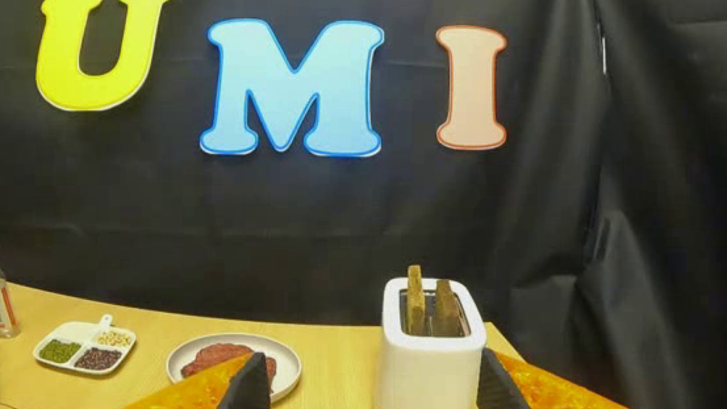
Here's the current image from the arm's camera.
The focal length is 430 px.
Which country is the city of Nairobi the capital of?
Nairobi is the capital of Kenya.
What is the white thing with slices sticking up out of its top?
It's a white toaster with slices of bread in it.
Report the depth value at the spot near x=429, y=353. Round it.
Around 43 centimeters.
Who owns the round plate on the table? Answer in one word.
Unknown
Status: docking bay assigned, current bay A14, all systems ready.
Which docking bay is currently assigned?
Bay A14.
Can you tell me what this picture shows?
A wooden table holds a toaster with bread, a plate of meat and a divided dish of beans or grains, with big colorful letters on a black backdrop behind it.
